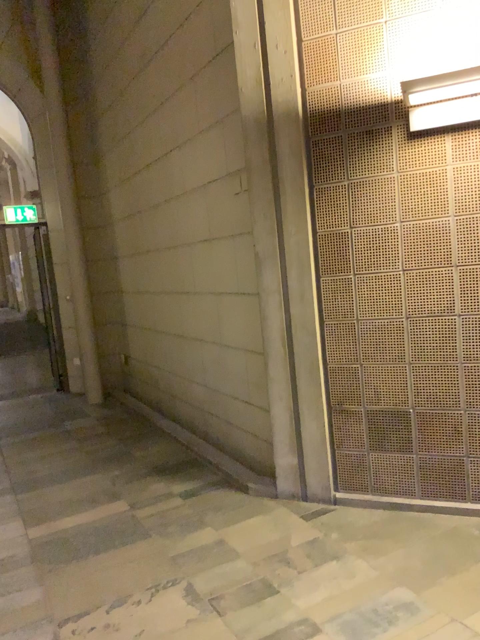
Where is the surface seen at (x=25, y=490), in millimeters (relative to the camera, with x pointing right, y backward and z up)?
(-1478, -3688, -1223)

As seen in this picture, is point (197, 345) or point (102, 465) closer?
point (102, 465)

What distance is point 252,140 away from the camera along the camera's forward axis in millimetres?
3008

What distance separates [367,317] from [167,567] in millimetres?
1642

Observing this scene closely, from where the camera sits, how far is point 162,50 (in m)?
4.36

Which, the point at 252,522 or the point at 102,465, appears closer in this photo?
the point at 252,522

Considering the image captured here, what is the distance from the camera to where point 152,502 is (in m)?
3.33

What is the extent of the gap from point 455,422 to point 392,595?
979 mm

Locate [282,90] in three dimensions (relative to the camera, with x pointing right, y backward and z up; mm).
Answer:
(237, -2900, 1211)

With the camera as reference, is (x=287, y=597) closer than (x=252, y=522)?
Yes

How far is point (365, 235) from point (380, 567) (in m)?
1.64

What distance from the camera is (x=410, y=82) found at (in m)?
2.46

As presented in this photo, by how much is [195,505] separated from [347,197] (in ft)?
6.63

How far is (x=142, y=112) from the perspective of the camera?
4.94m

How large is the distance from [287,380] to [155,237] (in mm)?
2414

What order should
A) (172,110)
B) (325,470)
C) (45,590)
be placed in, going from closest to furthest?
(45,590)
(325,470)
(172,110)

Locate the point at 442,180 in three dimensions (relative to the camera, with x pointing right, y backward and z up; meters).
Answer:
(1.03, -2.69, 0.67)

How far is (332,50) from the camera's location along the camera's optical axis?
2.80 meters

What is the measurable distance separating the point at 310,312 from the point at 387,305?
0.43m

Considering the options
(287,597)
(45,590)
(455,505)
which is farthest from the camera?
(455,505)

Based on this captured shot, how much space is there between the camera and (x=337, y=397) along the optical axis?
3051mm

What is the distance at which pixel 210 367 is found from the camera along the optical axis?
14.2 ft

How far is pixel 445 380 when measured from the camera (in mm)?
2816
